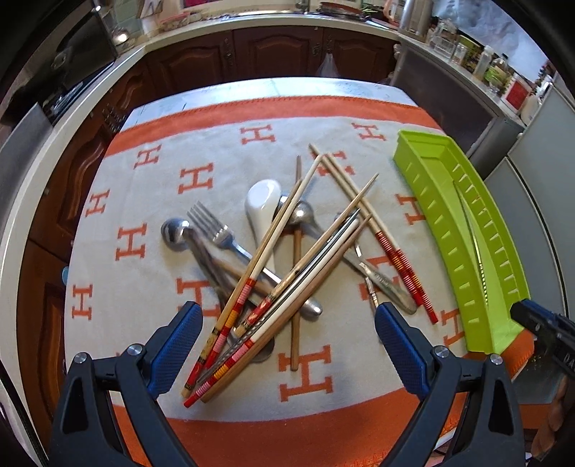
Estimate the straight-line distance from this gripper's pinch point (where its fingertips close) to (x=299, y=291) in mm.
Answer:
54

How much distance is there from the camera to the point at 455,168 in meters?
0.26

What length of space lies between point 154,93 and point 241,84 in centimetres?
60.2

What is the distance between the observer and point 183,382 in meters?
0.16

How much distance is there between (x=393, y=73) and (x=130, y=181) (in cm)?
113.8

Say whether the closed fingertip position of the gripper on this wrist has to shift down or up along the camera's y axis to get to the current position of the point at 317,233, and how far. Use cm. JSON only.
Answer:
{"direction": "up", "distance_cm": 4.4}

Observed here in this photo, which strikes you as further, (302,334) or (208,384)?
(302,334)

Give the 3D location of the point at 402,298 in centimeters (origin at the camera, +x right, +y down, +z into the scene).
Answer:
(11.5, 5.5, 19.3)

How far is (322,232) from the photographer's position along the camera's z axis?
217 millimetres

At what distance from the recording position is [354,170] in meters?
0.26

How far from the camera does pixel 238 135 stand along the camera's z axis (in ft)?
0.95

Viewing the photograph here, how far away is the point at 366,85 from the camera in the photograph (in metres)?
0.40

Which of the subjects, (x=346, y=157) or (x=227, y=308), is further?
(x=346, y=157)

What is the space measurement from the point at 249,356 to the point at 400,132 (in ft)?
1.01

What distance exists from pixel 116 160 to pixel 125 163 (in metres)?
0.03

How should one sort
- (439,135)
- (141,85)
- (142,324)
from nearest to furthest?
(142,324)
(439,135)
(141,85)

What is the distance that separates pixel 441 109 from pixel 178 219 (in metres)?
0.92

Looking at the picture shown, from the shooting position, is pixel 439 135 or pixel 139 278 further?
pixel 439 135

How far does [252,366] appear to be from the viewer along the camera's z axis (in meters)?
0.17

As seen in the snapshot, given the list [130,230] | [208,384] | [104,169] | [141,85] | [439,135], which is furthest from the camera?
[141,85]

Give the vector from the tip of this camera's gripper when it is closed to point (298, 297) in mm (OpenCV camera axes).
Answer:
(11, 11, 51)

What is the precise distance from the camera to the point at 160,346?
0.238 feet

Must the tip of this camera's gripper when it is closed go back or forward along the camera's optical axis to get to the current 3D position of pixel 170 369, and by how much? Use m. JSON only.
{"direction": "back", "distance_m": 0.057}

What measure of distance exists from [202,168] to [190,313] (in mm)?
216

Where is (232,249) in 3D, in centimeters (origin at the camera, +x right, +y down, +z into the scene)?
(-5.3, 0.6, 21.5)

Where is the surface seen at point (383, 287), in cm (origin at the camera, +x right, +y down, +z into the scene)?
(9.5, 4.3, 19.7)

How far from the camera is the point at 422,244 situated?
0.727 ft
